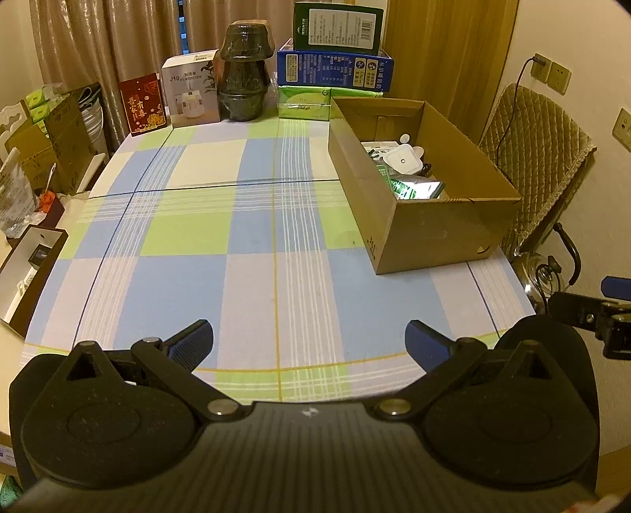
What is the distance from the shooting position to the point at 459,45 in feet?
2.268

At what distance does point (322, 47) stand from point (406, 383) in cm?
66.8

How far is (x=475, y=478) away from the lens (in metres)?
0.034

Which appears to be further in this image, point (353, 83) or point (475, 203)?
point (353, 83)

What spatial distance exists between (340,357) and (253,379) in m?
0.099

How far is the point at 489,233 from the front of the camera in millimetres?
364

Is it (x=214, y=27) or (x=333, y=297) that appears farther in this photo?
(x=214, y=27)

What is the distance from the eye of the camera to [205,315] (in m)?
0.341

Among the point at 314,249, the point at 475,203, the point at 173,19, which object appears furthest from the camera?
the point at 173,19

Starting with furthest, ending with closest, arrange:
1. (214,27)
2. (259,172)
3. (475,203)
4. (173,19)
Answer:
(214,27), (173,19), (259,172), (475,203)

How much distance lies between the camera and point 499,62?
72.7cm

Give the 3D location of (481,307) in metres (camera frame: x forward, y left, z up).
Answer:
(0.357, -0.240, -0.078)

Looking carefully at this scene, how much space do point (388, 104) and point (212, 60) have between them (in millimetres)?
411

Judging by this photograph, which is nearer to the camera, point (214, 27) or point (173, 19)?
point (173, 19)

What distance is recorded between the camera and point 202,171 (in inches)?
21.30

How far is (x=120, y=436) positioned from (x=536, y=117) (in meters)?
1.038

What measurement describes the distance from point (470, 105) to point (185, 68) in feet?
3.122

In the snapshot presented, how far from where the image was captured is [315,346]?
0.323 meters

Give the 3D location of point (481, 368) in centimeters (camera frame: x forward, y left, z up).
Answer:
(7.6, -5.4, -3.7)

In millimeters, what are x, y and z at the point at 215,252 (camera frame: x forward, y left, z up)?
(408, 135, -2)

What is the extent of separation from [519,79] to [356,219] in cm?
87.8

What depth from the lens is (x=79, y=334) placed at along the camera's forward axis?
0.299 metres

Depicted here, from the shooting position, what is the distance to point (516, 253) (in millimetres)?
697
